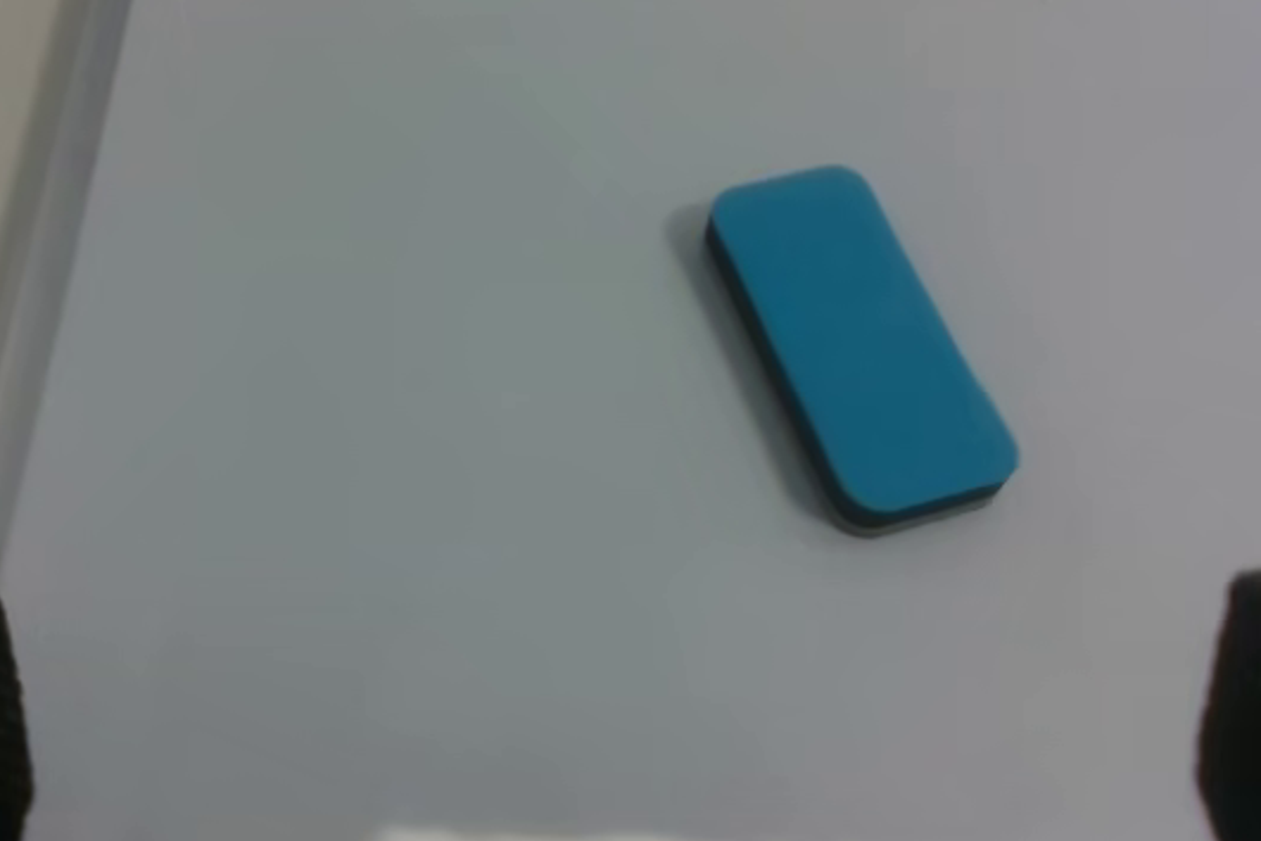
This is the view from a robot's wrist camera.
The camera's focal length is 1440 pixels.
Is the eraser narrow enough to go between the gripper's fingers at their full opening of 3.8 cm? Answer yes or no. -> no
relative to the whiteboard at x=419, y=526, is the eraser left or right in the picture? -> right
